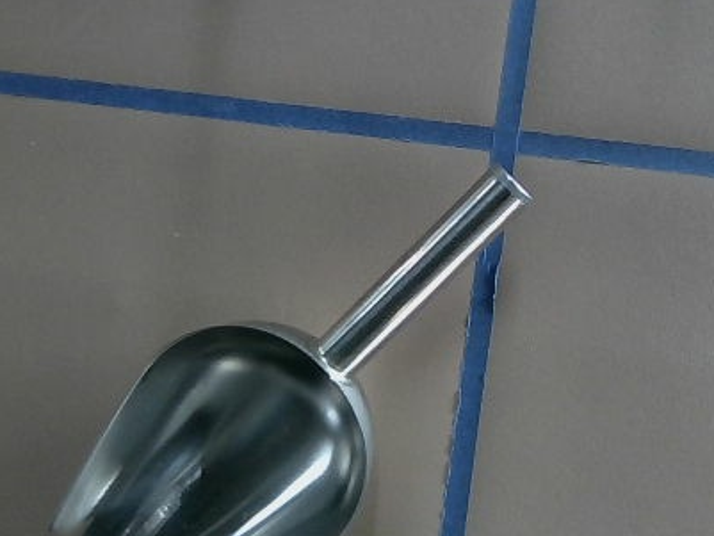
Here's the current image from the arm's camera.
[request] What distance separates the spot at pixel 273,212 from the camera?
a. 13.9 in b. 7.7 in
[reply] a.
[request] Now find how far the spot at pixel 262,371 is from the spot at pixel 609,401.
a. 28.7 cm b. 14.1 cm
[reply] b.
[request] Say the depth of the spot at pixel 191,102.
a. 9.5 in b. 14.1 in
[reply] b.
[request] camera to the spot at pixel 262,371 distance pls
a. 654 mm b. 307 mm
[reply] b.
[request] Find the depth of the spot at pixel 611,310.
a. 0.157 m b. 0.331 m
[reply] b.
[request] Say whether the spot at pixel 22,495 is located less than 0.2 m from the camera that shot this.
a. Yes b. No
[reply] b.
